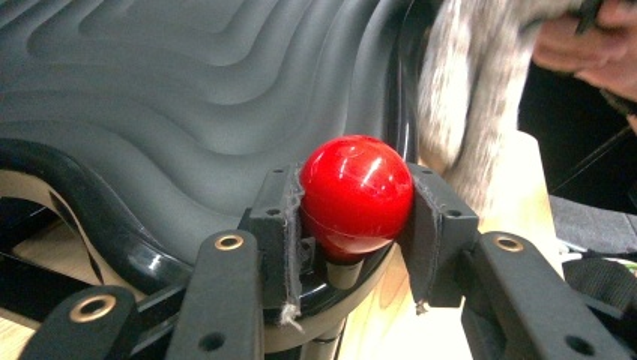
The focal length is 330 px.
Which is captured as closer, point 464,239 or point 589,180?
point 464,239

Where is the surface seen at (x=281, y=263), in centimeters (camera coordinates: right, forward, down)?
(-0.9, 7.8, 2.0)

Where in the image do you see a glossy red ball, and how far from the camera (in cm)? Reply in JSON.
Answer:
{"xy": [356, 197], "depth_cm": 8.2}

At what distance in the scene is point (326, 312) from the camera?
0.096 meters

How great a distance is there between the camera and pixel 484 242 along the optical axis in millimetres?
71

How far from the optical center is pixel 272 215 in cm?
7.8

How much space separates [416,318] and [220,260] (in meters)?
0.190

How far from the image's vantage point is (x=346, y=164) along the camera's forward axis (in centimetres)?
8.6

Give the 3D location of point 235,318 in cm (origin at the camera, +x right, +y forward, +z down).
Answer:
(-1.4, 5.4, 2.3)

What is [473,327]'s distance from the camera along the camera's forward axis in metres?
0.070

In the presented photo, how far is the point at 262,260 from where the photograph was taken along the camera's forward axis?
0.074 meters

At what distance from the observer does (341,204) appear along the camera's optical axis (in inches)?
3.24

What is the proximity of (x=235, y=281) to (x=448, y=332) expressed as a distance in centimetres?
19.9

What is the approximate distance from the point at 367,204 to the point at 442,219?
1.8 centimetres

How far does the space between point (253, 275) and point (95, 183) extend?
7.5 cm

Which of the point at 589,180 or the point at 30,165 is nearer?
the point at 30,165

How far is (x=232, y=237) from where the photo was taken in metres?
0.075

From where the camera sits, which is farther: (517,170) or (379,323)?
(517,170)
